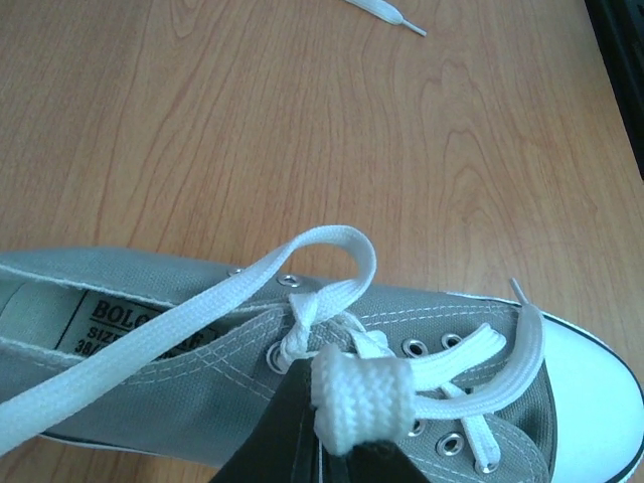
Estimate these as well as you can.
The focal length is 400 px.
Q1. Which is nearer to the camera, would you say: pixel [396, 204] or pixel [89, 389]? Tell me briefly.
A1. Should be pixel [89, 389].

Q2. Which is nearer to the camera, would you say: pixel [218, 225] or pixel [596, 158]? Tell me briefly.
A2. Should be pixel [218, 225].

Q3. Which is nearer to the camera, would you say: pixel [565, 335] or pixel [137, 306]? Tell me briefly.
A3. Should be pixel [137, 306].

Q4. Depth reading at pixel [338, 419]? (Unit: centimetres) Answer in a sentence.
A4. Pixel [338, 419] sits about 6.4 cm away.

